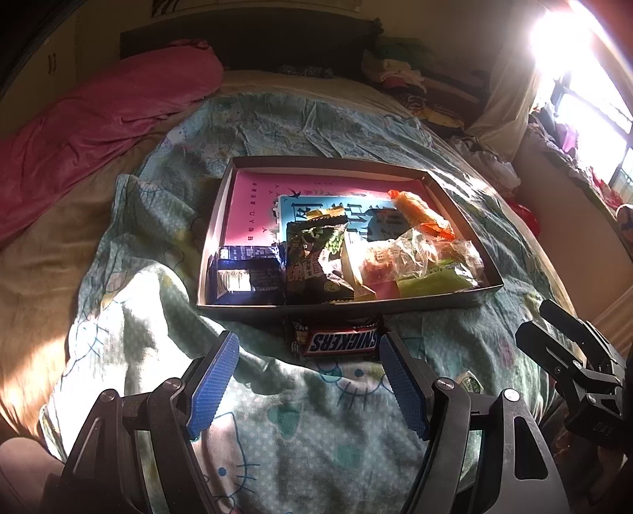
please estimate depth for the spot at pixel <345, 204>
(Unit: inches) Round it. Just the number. 12
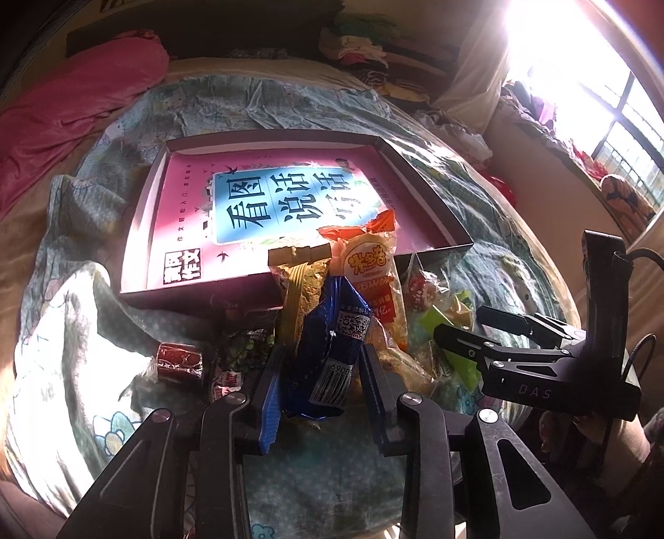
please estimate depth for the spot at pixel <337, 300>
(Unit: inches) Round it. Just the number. 4
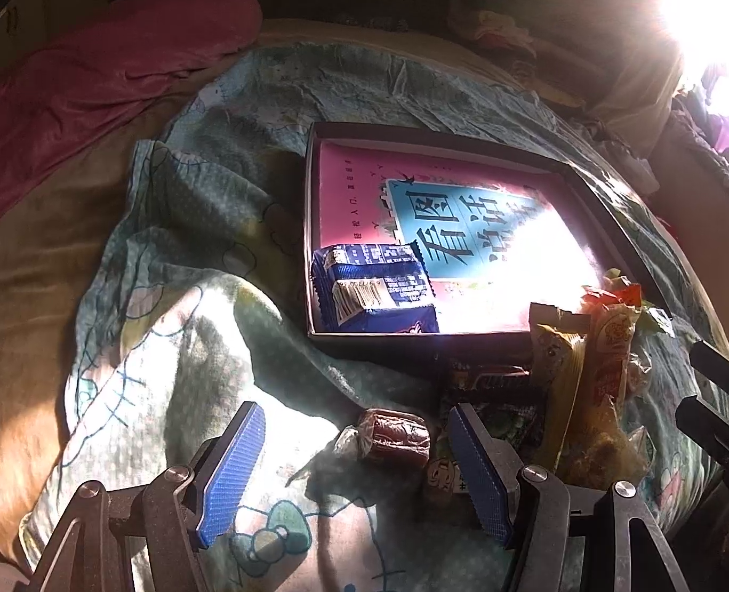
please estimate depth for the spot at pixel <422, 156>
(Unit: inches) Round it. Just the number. 12
